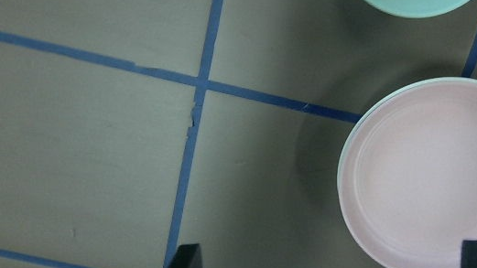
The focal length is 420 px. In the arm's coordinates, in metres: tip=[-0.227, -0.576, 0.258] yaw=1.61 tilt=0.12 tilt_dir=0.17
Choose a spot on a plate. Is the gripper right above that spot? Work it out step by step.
Plate: at (444, 166)
Where the gripper would land: (305, 98)
Error right in the image ≈ 0.137 m
Error up in the image ≈ -0.072 m
Image right, in the arm's axes = (cos(yaw), sin(yaw)) = (cos(1.61), sin(1.61)) = (-0.039, 0.999)
Image up, in the arm's axes = (-sin(yaw), cos(yaw)) = (-0.999, -0.039)
Move = error right × image right + error up × image up = 0.137 × (-0.039, 0.999) + (-0.072) × (-0.999, -0.039) = (0.067, 0.140) m
New position = tip + move = (-0.227, -0.576) + (0.067, 0.140) = (-0.160, -0.436) m
Distance to move = √(0.067² + 0.140²) = 0.155 m
Lined up (within 0.02 m)? 0.155 ≥ 0.02, so no
